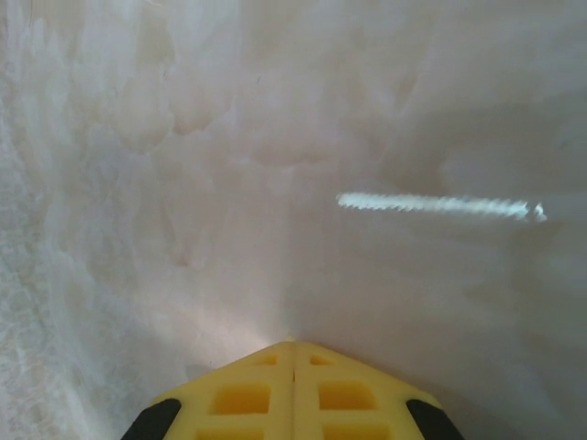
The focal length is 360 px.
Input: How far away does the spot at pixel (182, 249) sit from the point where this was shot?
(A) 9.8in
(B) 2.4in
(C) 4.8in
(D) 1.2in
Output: (C) 4.8in
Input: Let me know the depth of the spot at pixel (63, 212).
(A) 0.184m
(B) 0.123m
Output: (A) 0.184m
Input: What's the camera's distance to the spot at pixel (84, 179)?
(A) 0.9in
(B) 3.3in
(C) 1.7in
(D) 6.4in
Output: (D) 6.4in
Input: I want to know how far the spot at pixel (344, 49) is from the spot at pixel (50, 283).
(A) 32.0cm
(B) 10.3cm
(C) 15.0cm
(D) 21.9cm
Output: (D) 21.9cm
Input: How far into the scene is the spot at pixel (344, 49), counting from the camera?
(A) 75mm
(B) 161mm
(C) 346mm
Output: (A) 75mm
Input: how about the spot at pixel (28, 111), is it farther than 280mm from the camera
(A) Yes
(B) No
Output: (B) No
